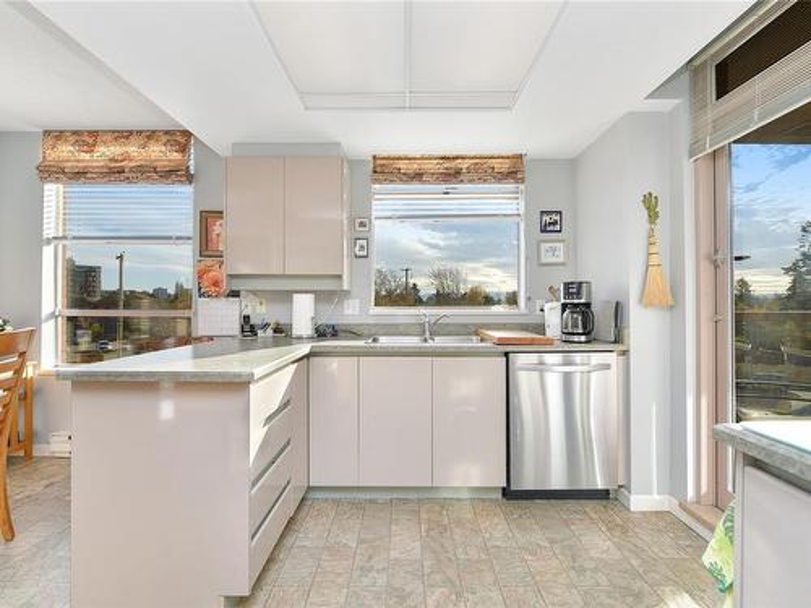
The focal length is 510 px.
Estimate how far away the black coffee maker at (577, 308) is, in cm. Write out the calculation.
Edge pixels: (577, 280), (577, 342)
Real size ≈ 39.2 cm
Size in the image = 342 − 280 = 62 px
Distance = focal length × real size / size in the image = 510 × 39.2 / 62 = 322.5 cm
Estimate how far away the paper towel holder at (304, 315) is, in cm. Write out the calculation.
Edge pixels: (303, 292), (303, 338)
Real size ≈ 31.7 cm
Size in the image = 338 − 292 = 46 px
Distance = focal length × real size / size in the image = 510 × 31.7 / 46 = 351.5 cm
